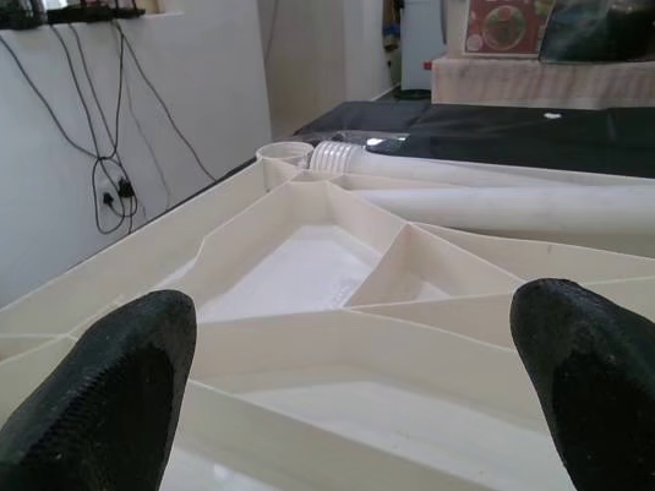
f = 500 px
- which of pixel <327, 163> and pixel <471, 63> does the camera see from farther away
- pixel <471, 63>
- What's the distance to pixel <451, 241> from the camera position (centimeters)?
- 27.1 cm
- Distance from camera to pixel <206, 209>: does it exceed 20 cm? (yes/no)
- yes
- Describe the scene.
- A cream-white plastic table lies upside down between two black gripper fingers, with white tubular legs resting on its underside. Dark cables hang down a white wall on the left. Behind the table are a black surface and a ledge covered in pale cloth.
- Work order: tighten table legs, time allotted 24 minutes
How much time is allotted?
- The time allotted is 24 minutes.
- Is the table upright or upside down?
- The table is upside down, with its underside facing up.
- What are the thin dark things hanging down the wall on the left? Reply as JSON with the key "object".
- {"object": "cables"}
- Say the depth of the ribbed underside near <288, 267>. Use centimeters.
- 29.8 cm
